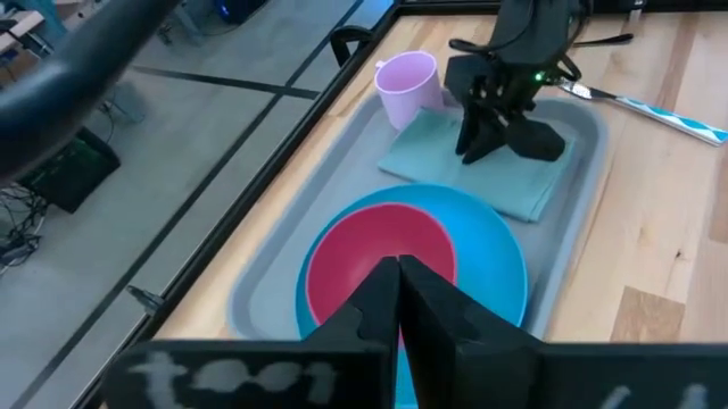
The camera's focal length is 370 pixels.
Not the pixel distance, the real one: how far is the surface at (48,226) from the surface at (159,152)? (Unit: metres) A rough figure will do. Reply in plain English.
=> Measured in 3D, the distance from the surface at (48,226) to the surface at (159,152) is 0.9 meters.
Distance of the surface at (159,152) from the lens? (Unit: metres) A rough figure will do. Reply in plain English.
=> The distance from the camera to the surface at (159,152) is 2.5 meters.
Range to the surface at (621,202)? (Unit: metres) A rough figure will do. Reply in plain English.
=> Measured from the camera, the surface at (621,202) is 0.4 meters away.
